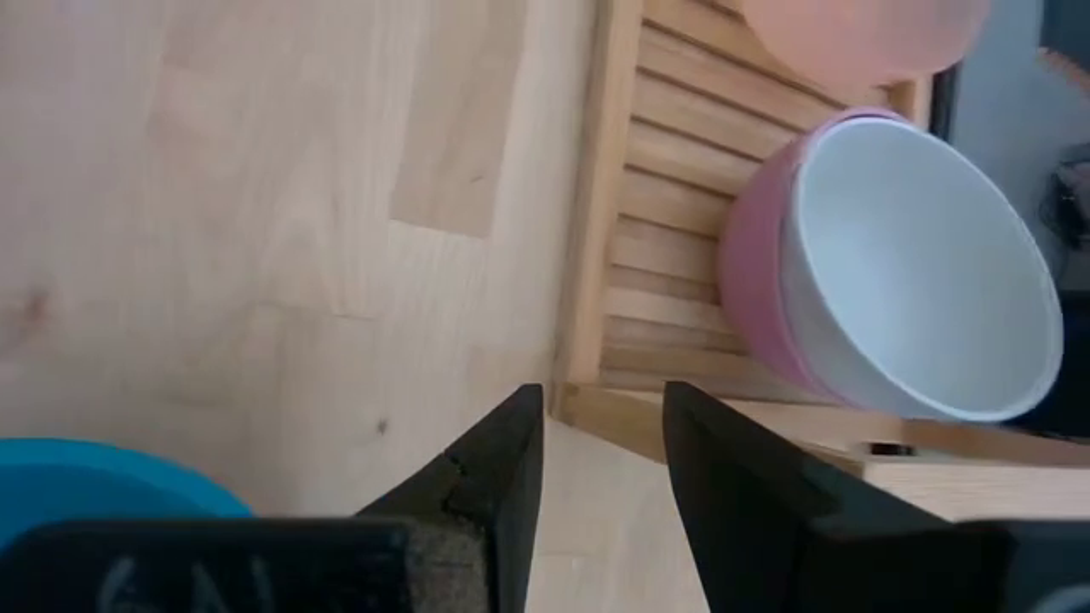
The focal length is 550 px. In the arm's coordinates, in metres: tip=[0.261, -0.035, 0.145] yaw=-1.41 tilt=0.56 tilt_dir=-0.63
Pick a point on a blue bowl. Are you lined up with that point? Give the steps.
Blue bowl: at (70, 479)
Going straight down, the gripper lands at: (431, 359)
Error right in the picture ~ -0.116 m
Error up in the picture ~ -0.029 m
Picture right, in the arm's axes = (cos(yaw), sin(yaw)) = (cos(-1.41), sin(-1.41)) = (0.160, -0.987)
Picture up, in the arm's axes = (-sin(yaw), cos(yaw)) = (0.987, 0.160)
Move = error right * picture right + error up * picture up = -0.116 * (0.160, -0.987) + (-0.029) * (0.987, 0.160) = (-0.047, 0.110) m
New position = tip + move = (0.261, -0.035) + (-0.047, 0.110) = (0.214, 0.075) m
Length of the move = sqrt((-0.047)**2 + 0.110**2) = 0.120 m
Lined up (within 0.02 m)? 0.120 >= 0.02, so no
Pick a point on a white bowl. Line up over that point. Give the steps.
White bowl: at (922, 303)
Going straight down, the gripper lands at: (431, 359)
Error right in the picture ~ 0.252 m
Error up in the picture ~ 0.028 m
Picture right, in the arm's axes = (cos(yaw), sin(yaw)) = (cos(-1.41), sin(-1.41)) = (0.160, -0.987)
Picture up, in the arm's axes = (-sin(yaw), cos(yaw)) = (0.987, 0.160)
Move = error right * picture right + error up * picture up = 0.252 * (0.160, -0.987) + 0.028 * (0.987, 0.160) = (0.068, -0.244) m
New position = tip + move = (0.261, -0.035) + (0.068, -0.244) = (0.329, -0.279) m
Length of the move = sqrt(0.068**2 + (-0.244)**2) = 0.253 m
Lined up to begin with (within 0.02 m)? 0.253 >= 0.02, so no
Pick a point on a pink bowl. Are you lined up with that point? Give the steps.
Pink bowl: at (751, 297)
Going straight down, the gripper lands at: (431, 359)
Error right in the picture ~ 0.142 m
Error up in the picture ~ 0.030 m
Picture right, in the arm's axes = (cos(yaw), sin(yaw)) = (cos(-1.41), sin(-1.41)) = (0.160, -0.987)
Picture up, in the arm's axes = (-sin(yaw), cos(yaw)) = (0.987, 0.160)
Move = error right * picture right + error up * picture up = 0.142 * (0.160, -0.987) + 0.030 * (0.987, 0.160) = (0.052, -0.135) m
New position = tip + move = (0.261, -0.035) + (0.052, -0.135) = (0.313, -0.170) m
Length of the move = sqrt(0.052**2 + (-0.135)**2) = 0.145 m
Lined up (within 0.02 m)? 0.145 >= 0.02, so no
